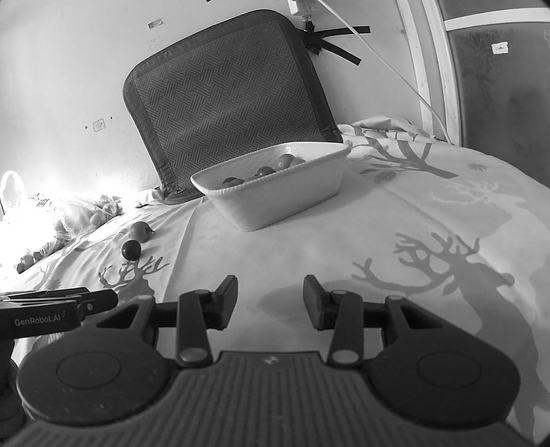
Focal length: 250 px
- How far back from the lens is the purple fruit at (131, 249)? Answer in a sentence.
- Seen from the camera, the purple fruit at (131, 249) lies at a depth of 26.8 cm.
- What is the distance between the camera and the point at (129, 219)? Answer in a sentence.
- From the viewpoint of this photo, the point at (129, 219) is 45.9 cm away.
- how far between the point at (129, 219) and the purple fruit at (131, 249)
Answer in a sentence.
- The point at (129, 219) and the purple fruit at (131, 249) are 22.8 cm apart.
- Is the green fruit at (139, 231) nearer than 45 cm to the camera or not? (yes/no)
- yes
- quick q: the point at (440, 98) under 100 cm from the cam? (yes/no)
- yes
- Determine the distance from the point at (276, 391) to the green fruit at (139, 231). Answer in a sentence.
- The real-world distance between the point at (276, 391) and the green fruit at (139, 231) is approximately 31.3 cm.
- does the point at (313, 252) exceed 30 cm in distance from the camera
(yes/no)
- no
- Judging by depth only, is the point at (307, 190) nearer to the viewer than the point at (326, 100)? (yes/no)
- yes
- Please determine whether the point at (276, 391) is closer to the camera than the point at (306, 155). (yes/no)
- yes
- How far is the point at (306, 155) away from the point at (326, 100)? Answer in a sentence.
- As the crow flies, the point at (306, 155) to the point at (326, 100) is 19.6 cm.
